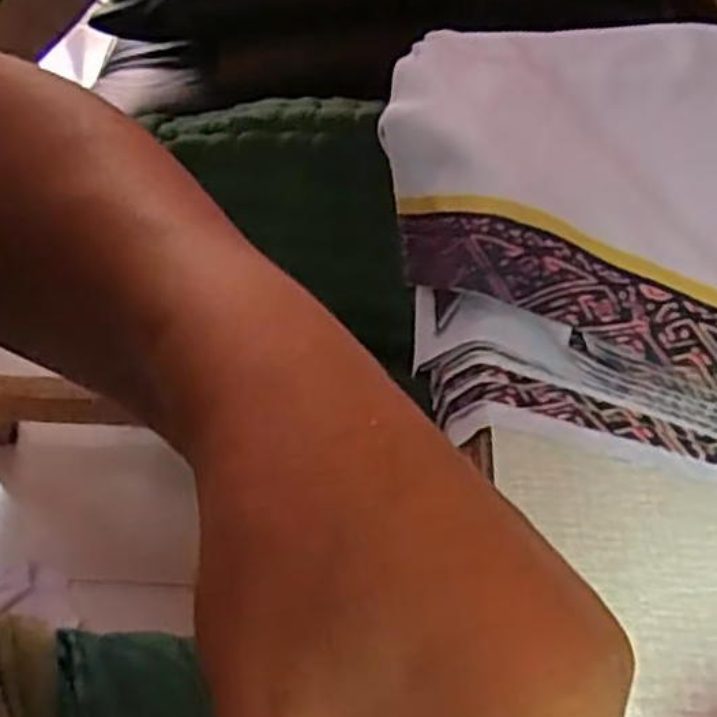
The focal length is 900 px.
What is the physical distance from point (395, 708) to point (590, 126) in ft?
1.164

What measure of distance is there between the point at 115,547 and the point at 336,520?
112.2 centimetres

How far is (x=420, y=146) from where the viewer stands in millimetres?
455

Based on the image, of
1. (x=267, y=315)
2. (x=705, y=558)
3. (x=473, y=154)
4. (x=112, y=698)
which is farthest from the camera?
(x=112, y=698)

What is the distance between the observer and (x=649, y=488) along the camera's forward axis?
35.1 centimetres

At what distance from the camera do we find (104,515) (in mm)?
1243

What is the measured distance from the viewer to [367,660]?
164 millimetres

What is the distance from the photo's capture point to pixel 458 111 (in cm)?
43.9

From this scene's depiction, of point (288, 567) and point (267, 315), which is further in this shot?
point (267, 315)

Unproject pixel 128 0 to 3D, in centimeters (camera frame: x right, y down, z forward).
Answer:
(-38.0, -59.4, 146.2)

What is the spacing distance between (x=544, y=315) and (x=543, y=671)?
0.782ft

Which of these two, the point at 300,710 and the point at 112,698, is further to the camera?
the point at 112,698

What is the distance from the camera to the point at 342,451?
7.10 inches

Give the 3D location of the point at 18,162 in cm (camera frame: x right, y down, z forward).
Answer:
(-9.8, -5.7, 25.9)

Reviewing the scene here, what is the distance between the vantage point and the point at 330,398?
0.190 meters

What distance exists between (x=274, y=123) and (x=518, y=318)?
876mm

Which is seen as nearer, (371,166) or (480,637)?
(480,637)

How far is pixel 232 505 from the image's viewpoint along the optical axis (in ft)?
0.591

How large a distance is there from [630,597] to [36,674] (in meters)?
0.292

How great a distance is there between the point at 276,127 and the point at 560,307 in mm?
873

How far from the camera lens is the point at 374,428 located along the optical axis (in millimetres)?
186

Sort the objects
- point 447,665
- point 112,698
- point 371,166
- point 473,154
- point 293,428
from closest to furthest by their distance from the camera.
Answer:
point 447,665 < point 293,428 < point 473,154 < point 112,698 < point 371,166

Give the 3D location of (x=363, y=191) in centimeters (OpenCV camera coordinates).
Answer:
(0.6, -20.1, 106.9)
